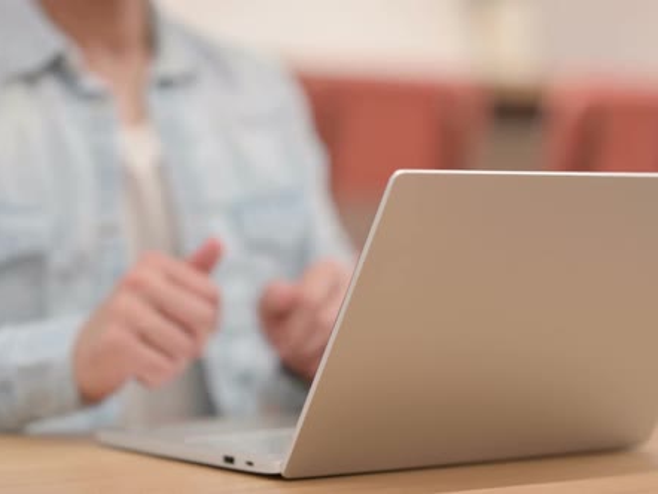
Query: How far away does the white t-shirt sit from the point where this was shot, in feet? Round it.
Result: In camera coordinates, the white t-shirt has a depth of 6 feet.
